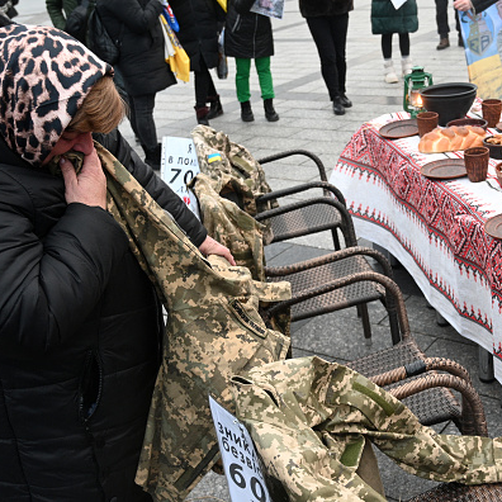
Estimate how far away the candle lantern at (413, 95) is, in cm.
430.5
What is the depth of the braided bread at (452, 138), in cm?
360.4
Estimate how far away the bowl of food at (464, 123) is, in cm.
381.1
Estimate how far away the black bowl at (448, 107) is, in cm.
387.5
